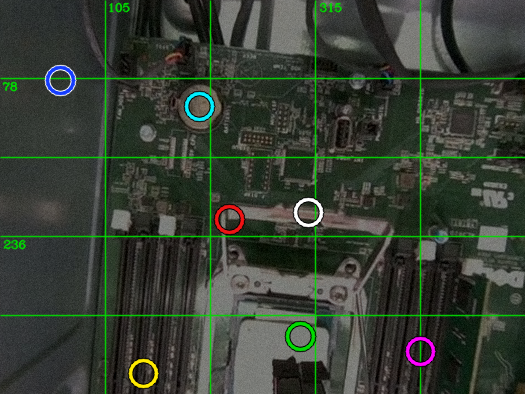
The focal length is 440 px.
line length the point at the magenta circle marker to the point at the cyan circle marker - 15.5 cm
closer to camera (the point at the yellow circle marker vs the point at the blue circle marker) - The point at the blue circle marker
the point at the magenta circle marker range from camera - 20.8 cm
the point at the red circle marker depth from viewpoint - 20.9 cm
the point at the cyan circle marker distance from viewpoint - 20.3 cm
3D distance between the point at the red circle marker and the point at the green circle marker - 6.4 cm
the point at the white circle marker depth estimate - 20.8 cm
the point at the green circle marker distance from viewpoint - 20.4 cm
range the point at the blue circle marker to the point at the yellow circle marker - 13.8 cm
